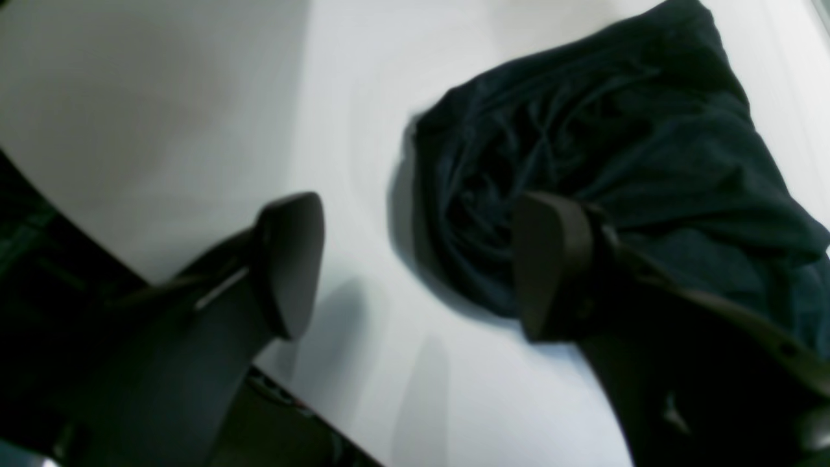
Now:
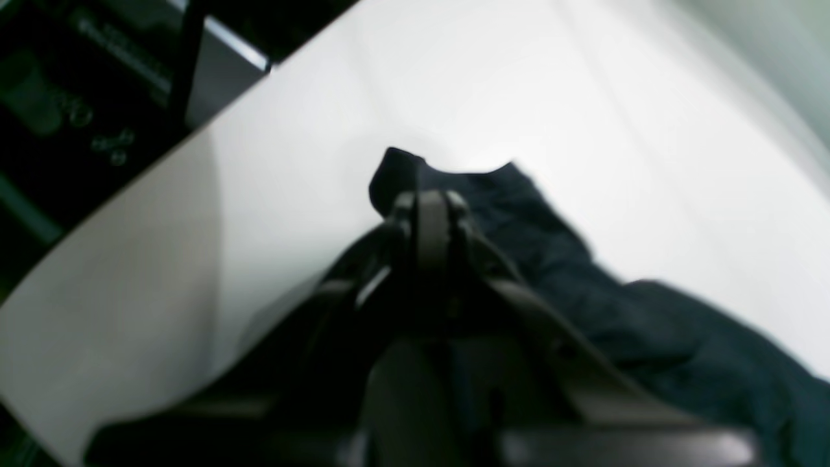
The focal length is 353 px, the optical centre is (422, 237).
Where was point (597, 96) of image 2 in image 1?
out of view
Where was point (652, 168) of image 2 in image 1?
[798, 68]
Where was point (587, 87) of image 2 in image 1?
out of view
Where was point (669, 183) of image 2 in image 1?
[809, 91]
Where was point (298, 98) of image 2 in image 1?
out of view
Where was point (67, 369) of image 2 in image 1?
[98, 86]
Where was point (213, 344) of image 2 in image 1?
[301, 110]
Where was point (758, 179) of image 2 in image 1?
out of view
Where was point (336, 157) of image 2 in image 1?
out of view
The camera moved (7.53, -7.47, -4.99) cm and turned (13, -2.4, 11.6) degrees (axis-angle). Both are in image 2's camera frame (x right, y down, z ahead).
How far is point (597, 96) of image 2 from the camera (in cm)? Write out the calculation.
Match in image 1: out of view, so can't triangulate
Depth by eye ≈ 40.8 cm
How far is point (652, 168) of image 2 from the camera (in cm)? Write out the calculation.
Match in image 1: (798, 68)
Lens distortion: too large to triangulate
Depth by eye ≈ 38.7 cm
